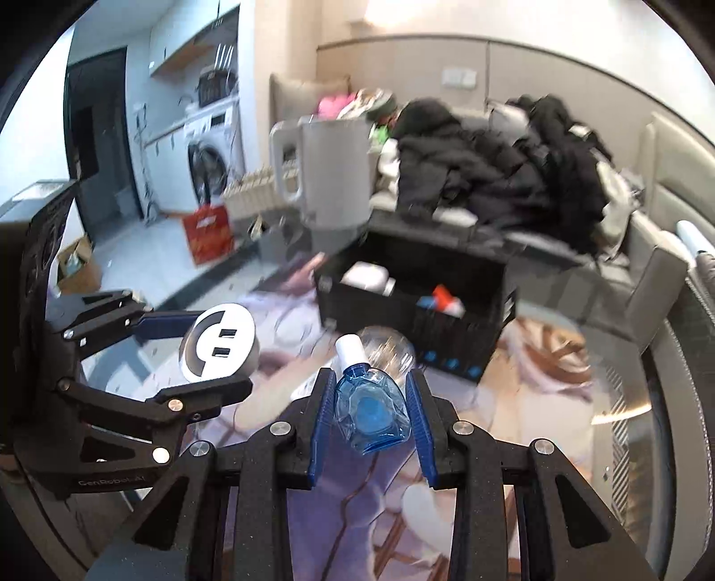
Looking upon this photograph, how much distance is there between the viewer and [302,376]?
242 mm

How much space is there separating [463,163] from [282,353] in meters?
0.879

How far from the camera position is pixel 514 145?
0.731 meters

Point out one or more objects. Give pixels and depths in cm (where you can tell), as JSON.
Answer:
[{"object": "black open box", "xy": [416, 291]}, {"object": "grey electric kettle", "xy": [331, 174], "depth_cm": 44.9}, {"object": "small blue bottle", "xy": [371, 407], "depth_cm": 10.5}]

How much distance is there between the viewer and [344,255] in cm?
28.7

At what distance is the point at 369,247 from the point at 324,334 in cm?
12.1

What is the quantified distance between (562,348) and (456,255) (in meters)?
0.170

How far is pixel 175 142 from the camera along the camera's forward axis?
144.2 cm

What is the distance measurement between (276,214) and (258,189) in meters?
0.139

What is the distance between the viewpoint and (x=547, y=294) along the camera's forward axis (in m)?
0.354

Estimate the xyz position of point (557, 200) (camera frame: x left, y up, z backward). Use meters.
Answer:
(-0.578, 0.334, -0.654)

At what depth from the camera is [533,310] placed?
318 millimetres

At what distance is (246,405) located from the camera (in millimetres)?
213

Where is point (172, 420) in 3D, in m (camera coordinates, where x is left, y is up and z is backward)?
(0.075, -0.042, -0.078)

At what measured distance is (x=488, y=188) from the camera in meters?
0.758

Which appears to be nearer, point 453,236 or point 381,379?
point 381,379

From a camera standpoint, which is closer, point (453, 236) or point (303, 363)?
point (303, 363)

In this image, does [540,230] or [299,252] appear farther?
[540,230]
